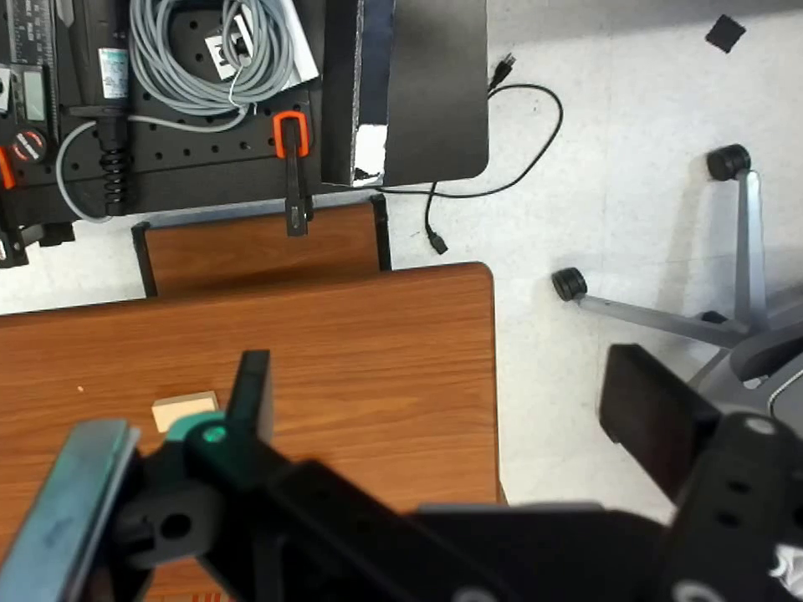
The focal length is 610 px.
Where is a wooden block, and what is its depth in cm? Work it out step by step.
Pixel: (171, 408)
Opposite edges: (154, 419), (214, 393)
Size in the image = √((214 - 154)² + (419 - 393)²) = 65 px
Physical size ≈ 6.5 cm
Distance = focal length · physical size / size in the image = 610 · 6.5 / 65 = 61.0 cm
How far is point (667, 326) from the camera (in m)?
1.252
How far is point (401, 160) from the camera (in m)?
0.549
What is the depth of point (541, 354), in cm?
140.2
